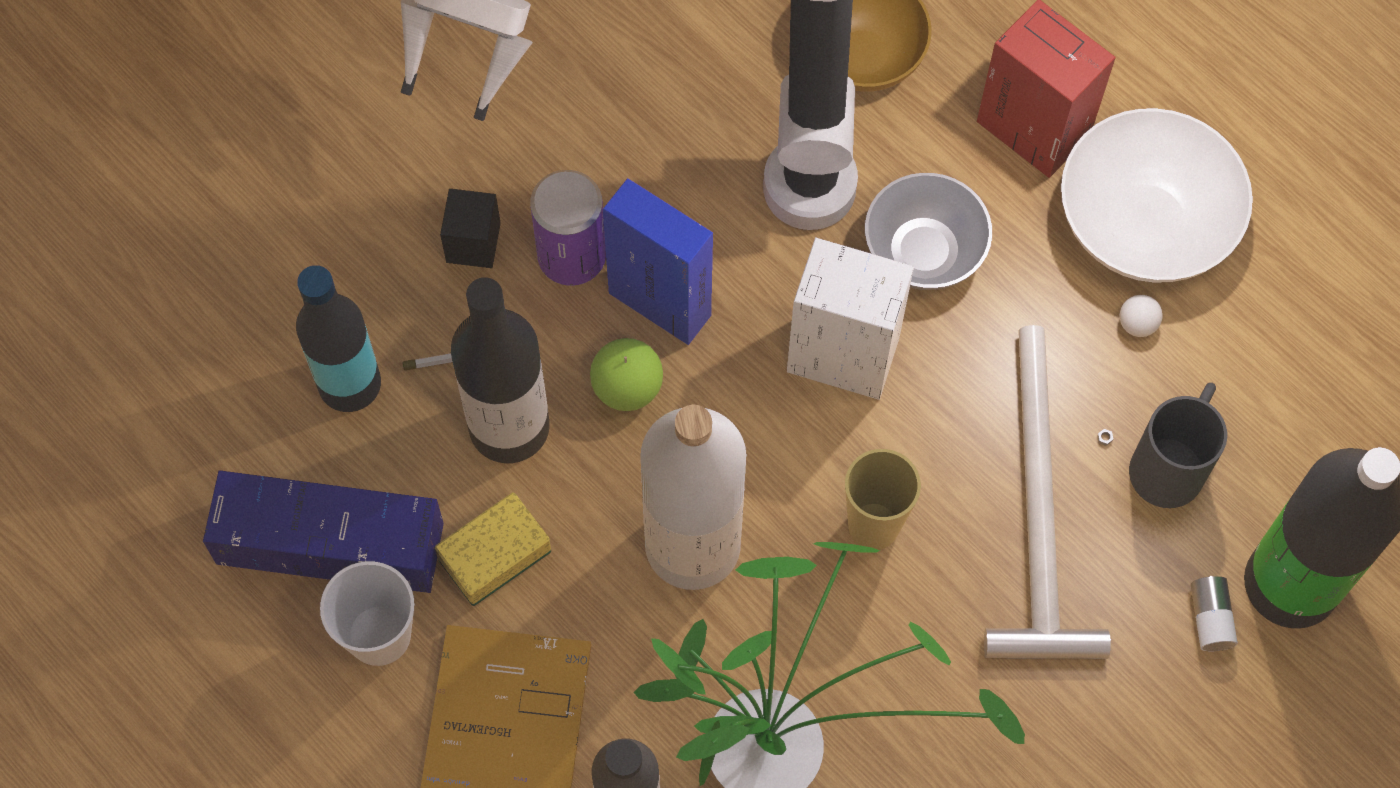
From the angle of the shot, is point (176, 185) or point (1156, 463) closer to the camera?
point (1156, 463)

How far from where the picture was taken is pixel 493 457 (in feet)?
7.474

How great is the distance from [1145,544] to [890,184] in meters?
0.416

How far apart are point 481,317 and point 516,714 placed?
38.2 centimetres

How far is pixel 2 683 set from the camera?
7.239 ft

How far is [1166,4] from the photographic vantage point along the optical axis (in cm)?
247.1

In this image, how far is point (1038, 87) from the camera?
89.74 inches

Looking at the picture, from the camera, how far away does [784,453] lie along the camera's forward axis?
2291 mm

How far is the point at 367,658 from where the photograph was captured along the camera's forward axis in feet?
7.116

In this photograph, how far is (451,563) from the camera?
7.253ft

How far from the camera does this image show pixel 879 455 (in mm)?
2176

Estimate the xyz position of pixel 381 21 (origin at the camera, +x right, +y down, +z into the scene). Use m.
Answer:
(-0.319, -0.373, 2.460)

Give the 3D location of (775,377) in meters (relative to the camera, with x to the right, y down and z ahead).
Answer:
(0.071, -0.016, 2.320)

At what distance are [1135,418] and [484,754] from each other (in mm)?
681

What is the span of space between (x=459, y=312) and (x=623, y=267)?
180 millimetres

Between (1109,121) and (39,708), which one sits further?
(1109,121)

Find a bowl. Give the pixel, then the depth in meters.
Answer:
(1156,195), 2.388 meters
